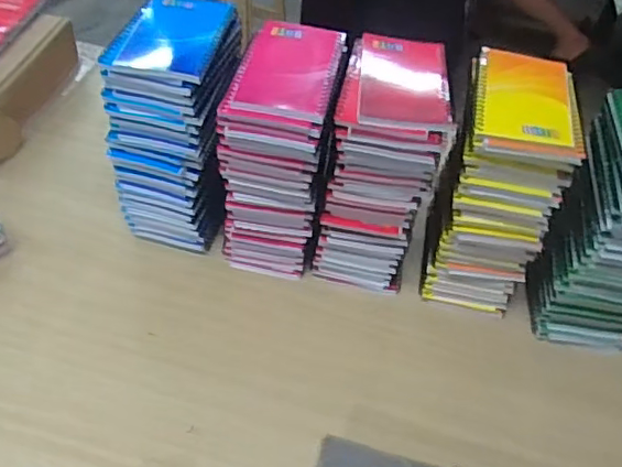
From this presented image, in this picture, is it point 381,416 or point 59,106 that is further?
point 59,106

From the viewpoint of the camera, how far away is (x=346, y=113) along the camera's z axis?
1.809 ft

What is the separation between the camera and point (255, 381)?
630mm

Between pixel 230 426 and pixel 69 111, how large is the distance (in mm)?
536

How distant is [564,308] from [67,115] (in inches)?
27.37

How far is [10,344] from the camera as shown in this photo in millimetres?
621

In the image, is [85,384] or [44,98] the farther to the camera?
[44,98]

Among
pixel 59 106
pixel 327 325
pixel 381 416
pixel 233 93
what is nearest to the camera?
pixel 233 93

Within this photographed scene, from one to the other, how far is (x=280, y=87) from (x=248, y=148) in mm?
62

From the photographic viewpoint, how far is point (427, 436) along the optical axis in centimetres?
59.9

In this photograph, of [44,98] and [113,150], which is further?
[44,98]

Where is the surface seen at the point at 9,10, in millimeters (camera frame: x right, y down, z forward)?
(-462, -341, 961)

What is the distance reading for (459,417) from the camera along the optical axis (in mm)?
611

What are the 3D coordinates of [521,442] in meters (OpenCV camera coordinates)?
(0.197, 0.196, 0.590)

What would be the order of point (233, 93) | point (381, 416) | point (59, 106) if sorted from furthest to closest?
point (59, 106) > point (381, 416) > point (233, 93)

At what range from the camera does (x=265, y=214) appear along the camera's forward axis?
2.160 feet

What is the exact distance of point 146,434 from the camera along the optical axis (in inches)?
22.65

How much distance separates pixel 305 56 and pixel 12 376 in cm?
41.1

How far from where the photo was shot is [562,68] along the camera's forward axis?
61.6 cm

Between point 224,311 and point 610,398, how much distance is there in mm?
404

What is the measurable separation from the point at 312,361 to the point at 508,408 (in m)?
0.199

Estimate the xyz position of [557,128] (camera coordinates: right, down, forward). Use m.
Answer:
(0.212, -0.090, 0.540)

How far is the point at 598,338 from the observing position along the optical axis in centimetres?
67.4
